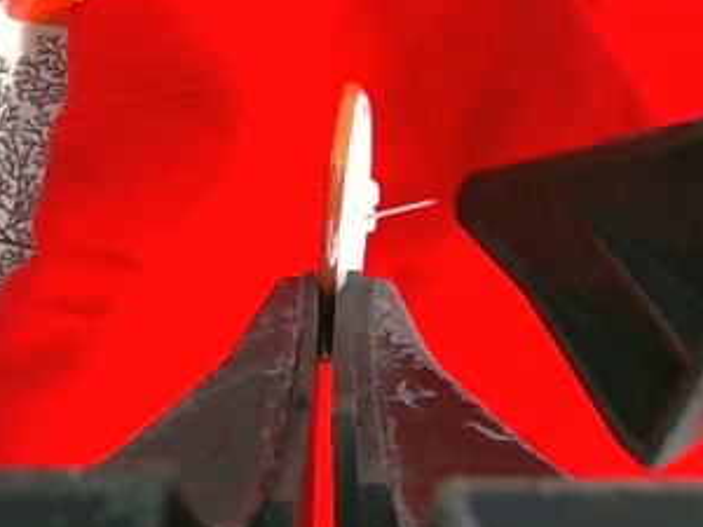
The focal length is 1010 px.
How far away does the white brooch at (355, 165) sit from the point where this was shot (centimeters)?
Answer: About 13.9 cm.
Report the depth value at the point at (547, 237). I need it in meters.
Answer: It's 0.209 m away.
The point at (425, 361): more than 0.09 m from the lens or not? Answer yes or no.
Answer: Yes.
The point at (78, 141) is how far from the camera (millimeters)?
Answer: Maybe 191 mm.
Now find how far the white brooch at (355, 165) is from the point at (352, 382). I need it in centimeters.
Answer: Around 4.6 cm, point to point.
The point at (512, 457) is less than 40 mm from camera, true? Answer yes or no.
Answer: No.
